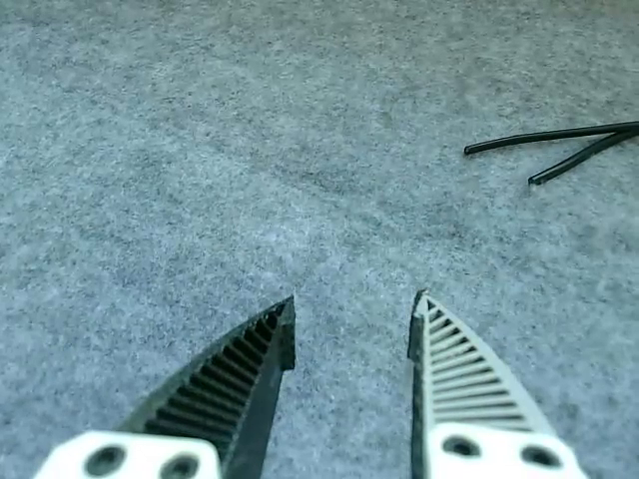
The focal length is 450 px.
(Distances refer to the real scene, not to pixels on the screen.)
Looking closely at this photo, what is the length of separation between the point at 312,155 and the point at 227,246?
64 millimetres

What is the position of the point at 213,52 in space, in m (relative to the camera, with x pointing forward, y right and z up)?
(0.264, -0.063, 0.111)

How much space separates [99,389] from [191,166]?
10.8cm

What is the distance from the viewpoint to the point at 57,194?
21.5 cm

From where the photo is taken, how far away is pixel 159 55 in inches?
10.37

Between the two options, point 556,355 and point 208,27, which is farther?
point 208,27

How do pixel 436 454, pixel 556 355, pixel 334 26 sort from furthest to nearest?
pixel 334 26
pixel 556 355
pixel 436 454

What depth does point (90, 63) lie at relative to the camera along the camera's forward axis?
0.26 meters

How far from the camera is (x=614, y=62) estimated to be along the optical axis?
0.825ft

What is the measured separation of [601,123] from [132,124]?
0.790ft

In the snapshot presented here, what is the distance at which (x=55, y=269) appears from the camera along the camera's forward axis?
19.4cm

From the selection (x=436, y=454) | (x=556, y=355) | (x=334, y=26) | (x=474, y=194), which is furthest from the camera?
(x=334, y=26)

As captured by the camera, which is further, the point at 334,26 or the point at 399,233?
the point at 334,26

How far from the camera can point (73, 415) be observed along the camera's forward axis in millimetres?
164

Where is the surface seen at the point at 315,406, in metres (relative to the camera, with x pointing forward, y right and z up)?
(0.163, -0.002, -0.059)

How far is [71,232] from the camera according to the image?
203mm

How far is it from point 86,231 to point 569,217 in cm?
21.6

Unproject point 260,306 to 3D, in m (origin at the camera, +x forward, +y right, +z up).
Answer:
(0.183, -0.025, -0.026)

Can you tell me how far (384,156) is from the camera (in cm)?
22.1

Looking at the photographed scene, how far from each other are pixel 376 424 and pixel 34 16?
318 mm

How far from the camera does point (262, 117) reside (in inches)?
9.31

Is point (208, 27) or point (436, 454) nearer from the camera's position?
point (436, 454)

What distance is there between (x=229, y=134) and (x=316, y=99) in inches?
1.99
